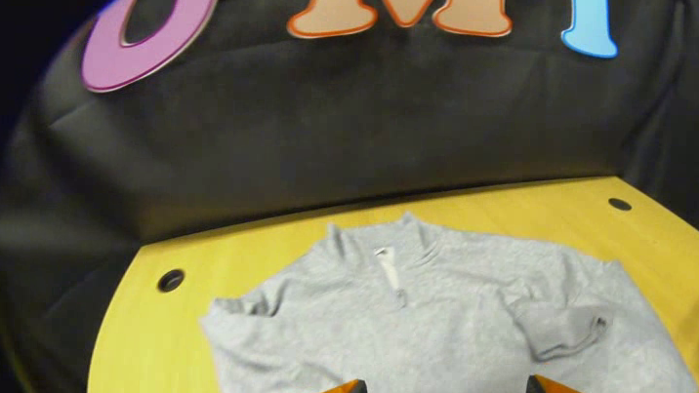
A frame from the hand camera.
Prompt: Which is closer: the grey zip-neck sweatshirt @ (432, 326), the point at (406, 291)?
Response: The grey zip-neck sweatshirt @ (432, 326).

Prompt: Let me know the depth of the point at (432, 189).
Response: I'd estimate 53.2 centimetres.

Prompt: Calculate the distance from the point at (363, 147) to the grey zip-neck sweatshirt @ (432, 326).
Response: Approximately 30.5 centimetres.

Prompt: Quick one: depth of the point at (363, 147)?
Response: Maybe 47.0 centimetres.

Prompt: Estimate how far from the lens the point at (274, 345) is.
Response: It's 28.1 centimetres away.

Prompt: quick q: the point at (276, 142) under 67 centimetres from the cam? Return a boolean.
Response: True

